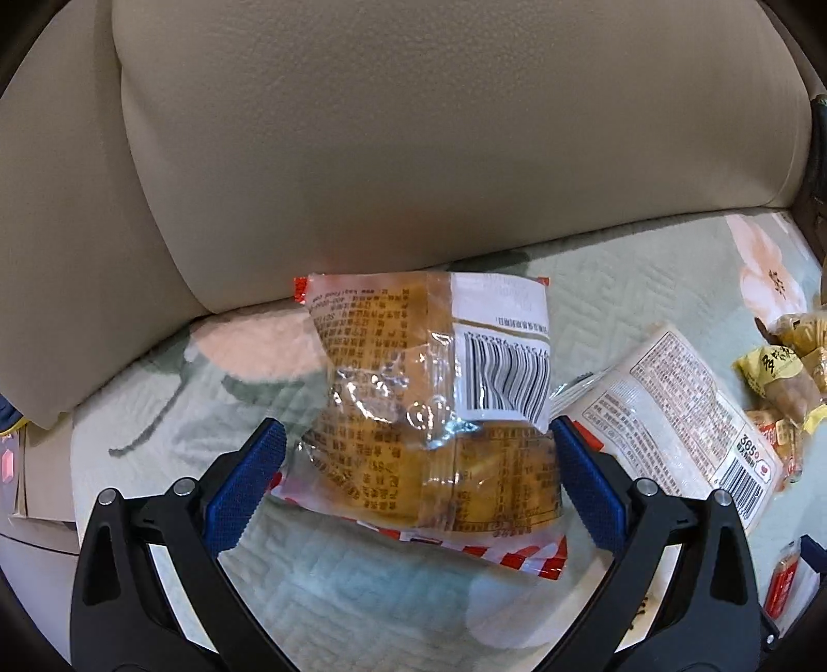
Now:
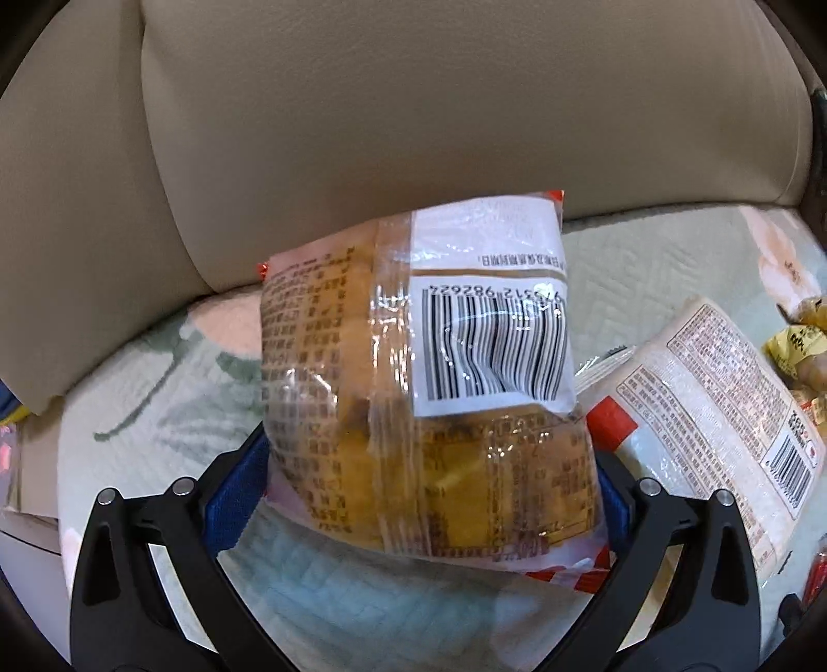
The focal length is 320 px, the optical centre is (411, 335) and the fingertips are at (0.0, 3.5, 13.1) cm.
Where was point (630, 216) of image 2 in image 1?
[610, 235]
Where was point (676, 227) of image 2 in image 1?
[655, 245]
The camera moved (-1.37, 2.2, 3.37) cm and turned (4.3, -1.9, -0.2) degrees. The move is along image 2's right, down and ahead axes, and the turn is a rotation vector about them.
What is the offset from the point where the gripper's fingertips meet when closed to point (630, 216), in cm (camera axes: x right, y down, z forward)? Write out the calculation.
In image 1: (610, 235)
Lens distortion: too large to triangulate
Estimated depth ≈ 16.1 cm
Right of the camera ≈ 14.2 cm
Down from the camera ≈ -7.7 cm
Offset = (right, down, depth) - fingertips = (14.2, -7.7, 16.1) - (0.0, 3.5, 13.1) = (14.2, -11.2, 3.0) cm
If I closed now, would that point be between the fingertips? no
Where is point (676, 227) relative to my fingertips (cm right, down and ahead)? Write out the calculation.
In image 1: (655, 245)
Lens distortion: too large to triangulate
Estimated depth ≈ 15.0 cm
Right of the camera ≈ 17.9 cm
Down from the camera ≈ -7.2 cm
Offset = (right, down, depth) - fingertips = (17.9, -7.2, 15.0) - (0.0, 3.5, 13.1) = (17.9, -10.7, 1.9) cm
If I closed now, would that point be between the fingertips? no
